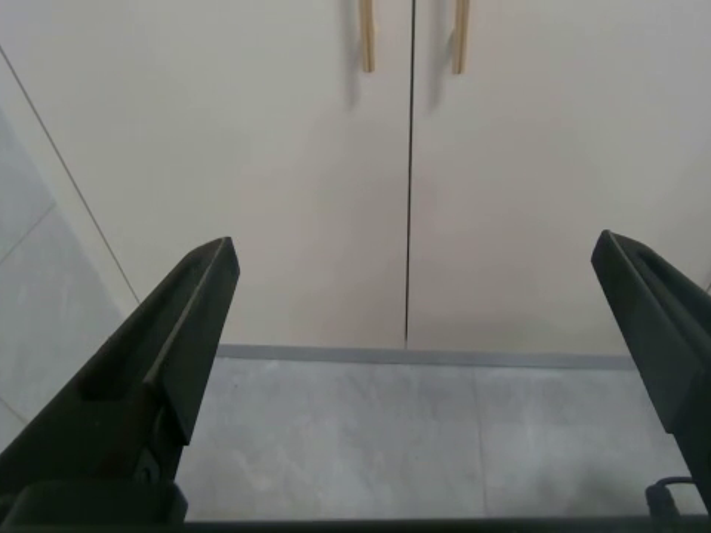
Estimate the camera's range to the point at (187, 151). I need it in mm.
It's about 524 millimeters away.
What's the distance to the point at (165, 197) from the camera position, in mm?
It's roughly 571 millimeters from the lens.
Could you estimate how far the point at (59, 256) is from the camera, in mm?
610 millimeters from the camera.
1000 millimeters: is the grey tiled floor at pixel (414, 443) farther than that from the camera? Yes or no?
No.
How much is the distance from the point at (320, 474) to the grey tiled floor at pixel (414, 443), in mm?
About 149 millimeters apart.
